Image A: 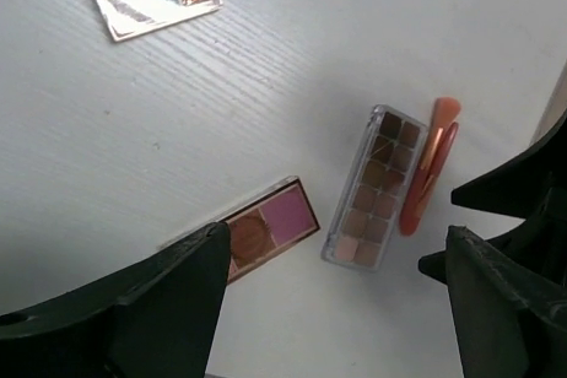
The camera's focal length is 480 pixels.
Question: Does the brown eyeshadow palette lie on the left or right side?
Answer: right

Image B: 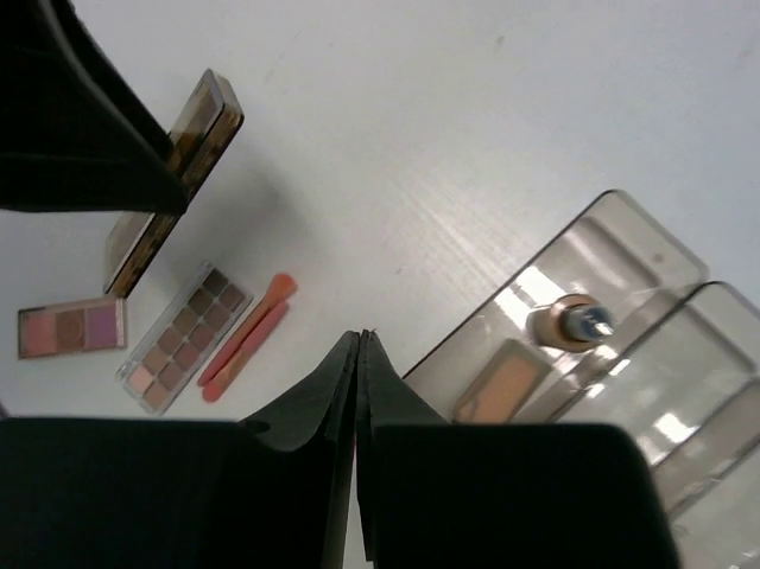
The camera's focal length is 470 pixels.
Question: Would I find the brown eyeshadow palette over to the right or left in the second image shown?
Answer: left

